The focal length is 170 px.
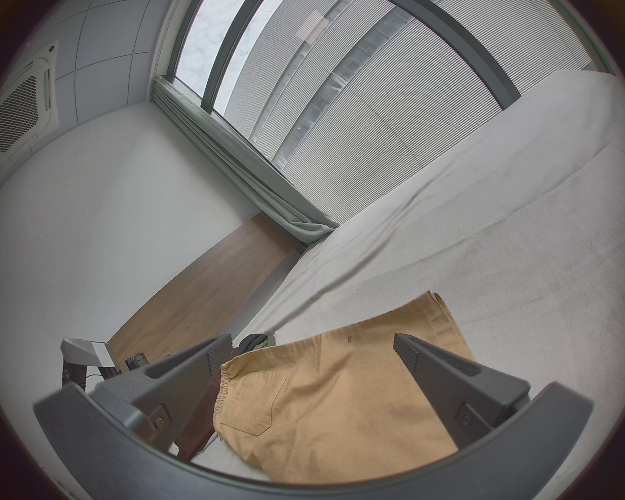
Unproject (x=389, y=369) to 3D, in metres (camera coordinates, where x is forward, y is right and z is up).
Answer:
(0.164, 0.087, -0.134)

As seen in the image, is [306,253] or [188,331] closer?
[188,331]

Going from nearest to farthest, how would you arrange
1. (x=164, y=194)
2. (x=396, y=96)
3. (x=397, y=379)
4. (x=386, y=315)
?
(x=397, y=379), (x=386, y=315), (x=396, y=96), (x=164, y=194)

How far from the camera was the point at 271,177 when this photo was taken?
1.122 meters

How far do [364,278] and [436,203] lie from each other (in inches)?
10.60

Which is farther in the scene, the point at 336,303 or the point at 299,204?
the point at 299,204

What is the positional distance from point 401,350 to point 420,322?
0.132m

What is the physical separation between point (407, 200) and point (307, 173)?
74.7cm

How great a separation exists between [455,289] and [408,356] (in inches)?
6.76

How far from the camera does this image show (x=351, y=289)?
0.400 m

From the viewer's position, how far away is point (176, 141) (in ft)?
3.758

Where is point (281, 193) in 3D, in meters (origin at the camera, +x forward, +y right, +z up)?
(1.169, -0.216, 0.389)

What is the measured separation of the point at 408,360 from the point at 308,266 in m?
0.845

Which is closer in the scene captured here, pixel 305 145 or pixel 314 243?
pixel 305 145

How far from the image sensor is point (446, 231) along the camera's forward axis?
276 millimetres

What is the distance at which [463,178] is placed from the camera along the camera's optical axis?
347mm

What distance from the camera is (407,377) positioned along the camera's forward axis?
141mm

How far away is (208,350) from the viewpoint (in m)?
0.066

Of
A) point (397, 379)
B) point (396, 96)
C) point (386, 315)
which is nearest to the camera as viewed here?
point (397, 379)

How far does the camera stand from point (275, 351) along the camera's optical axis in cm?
30.7

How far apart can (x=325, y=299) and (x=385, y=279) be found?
7.36 inches

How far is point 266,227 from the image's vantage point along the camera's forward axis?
1296 millimetres

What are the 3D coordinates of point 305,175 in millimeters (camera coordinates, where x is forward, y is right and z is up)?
(1127, -46, 502)
